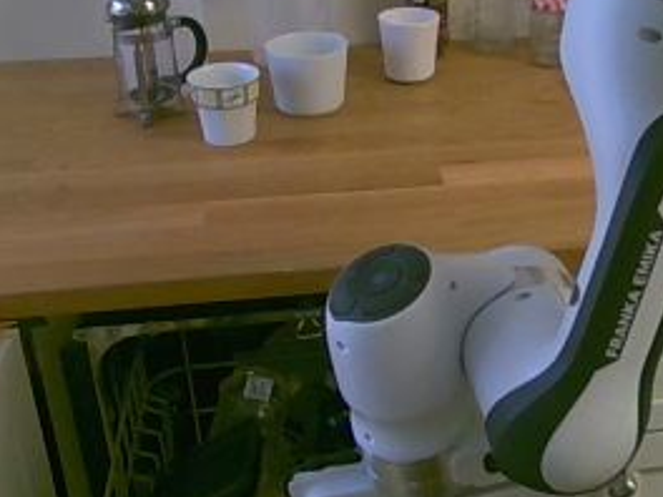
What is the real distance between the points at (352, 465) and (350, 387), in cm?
11.1
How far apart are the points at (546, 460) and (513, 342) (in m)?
0.074
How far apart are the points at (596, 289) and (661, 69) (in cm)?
12.9
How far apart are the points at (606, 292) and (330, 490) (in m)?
0.288
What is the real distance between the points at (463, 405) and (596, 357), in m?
0.149
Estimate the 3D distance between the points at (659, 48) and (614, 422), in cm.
21.8
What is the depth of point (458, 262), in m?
0.656
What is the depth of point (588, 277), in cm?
57.1
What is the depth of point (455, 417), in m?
0.677
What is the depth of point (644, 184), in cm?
54.3
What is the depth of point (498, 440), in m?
0.601
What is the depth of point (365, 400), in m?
0.640
